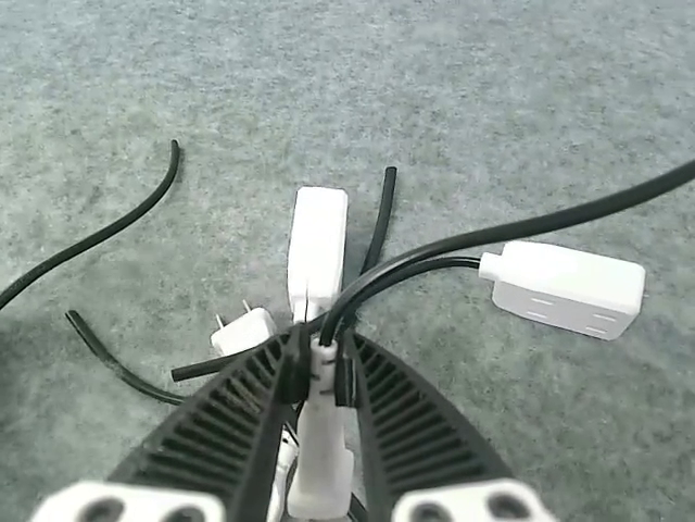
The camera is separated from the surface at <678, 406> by 0.18 m.
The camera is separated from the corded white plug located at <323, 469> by 0.13 m.
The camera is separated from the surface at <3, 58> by 0.32 m.
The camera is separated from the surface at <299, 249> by 0.19 m.
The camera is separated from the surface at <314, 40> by 0.31 m.
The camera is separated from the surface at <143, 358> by 0.20 m.
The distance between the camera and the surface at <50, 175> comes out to 0.26 m.
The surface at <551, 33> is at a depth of 0.30 m.
